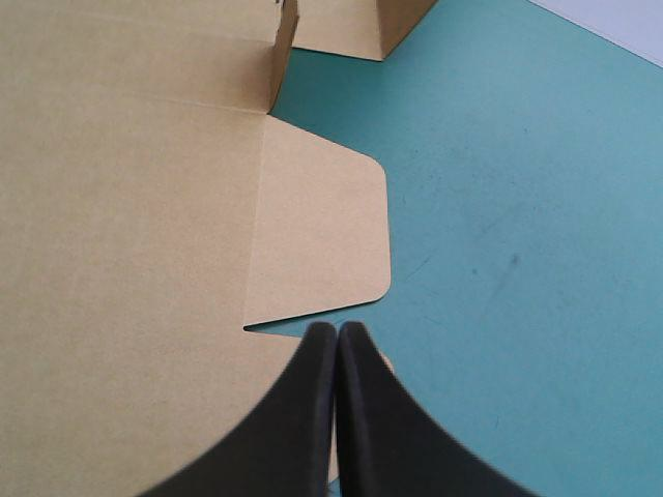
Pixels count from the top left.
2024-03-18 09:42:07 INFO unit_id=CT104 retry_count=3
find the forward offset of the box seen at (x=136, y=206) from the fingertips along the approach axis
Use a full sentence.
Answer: The approach-axis offset between the TCP and the box seen at (x=136, y=206) is 23.2 centimeters.
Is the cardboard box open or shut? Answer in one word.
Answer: Open
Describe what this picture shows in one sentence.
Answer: A brown cardboard box with its flaps spread out lies on a blue-green surface, with the dark tips of a gripper at the bottom of the view.
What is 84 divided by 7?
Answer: It's 12.
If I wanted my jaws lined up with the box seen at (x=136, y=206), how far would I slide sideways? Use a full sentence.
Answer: Seen from the wrist camera, the box seen at (x=136, y=206) is offset from the fingertips by 13.6 centimeters left.
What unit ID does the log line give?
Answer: The unit ID is CT104.
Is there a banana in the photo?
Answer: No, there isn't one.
